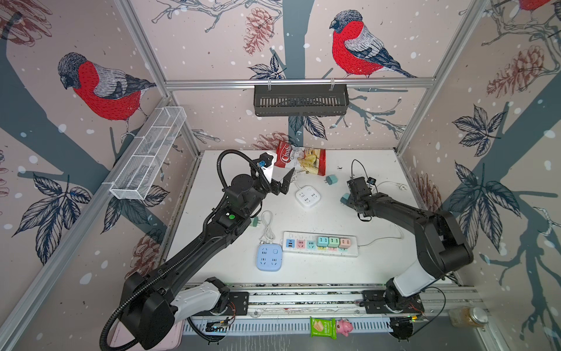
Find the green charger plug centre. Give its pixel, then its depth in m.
(333, 242), 0.819 m
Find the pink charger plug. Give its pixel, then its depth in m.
(345, 243), 0.818 m
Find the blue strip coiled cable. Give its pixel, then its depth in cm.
(269, 235), 90.3 cm
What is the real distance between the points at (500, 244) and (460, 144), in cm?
35.3
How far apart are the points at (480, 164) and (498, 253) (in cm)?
28.5
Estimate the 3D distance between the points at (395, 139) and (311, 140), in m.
0.489
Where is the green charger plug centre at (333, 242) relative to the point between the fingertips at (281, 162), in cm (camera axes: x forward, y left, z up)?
10.7, -19.9, -30.5
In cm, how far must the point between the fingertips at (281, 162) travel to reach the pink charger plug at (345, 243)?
40.6
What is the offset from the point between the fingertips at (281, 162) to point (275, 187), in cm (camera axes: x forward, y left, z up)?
-7.0, 1.7, -7.9
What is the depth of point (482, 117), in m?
0.702
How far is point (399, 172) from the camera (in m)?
1.139
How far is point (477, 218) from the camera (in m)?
0.743
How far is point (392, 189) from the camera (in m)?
1.062
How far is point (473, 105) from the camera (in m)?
0.738
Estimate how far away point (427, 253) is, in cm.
47.0
